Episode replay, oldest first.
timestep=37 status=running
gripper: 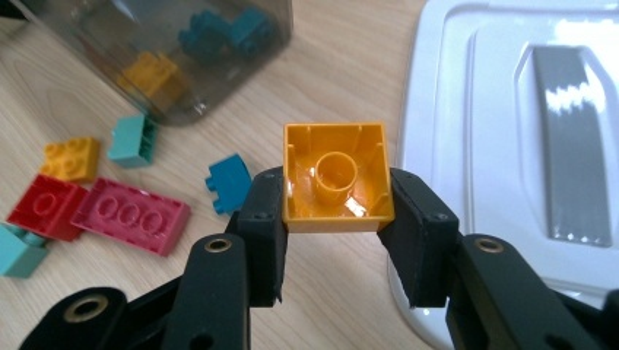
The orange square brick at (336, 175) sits 11 centimetres from the camera.
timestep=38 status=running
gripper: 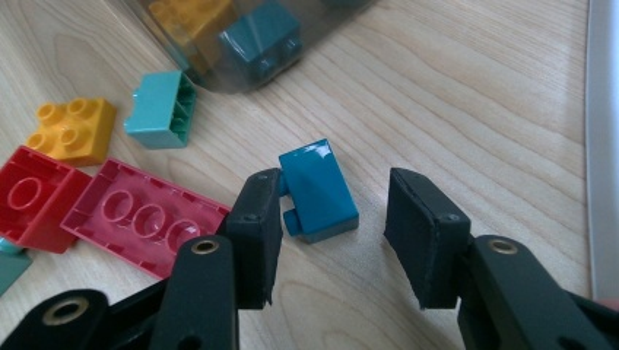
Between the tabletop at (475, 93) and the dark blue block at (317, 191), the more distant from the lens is the tabletop.
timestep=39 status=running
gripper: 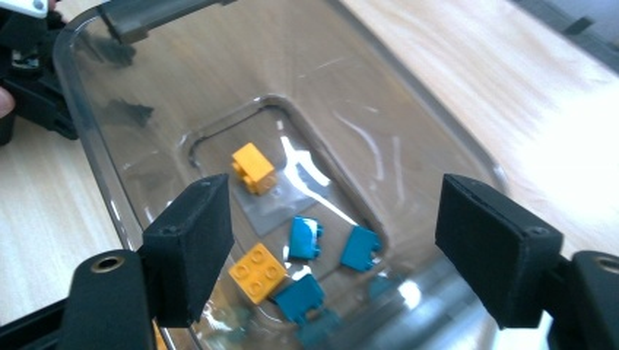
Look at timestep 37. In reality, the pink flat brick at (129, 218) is 3 centimetres wide.
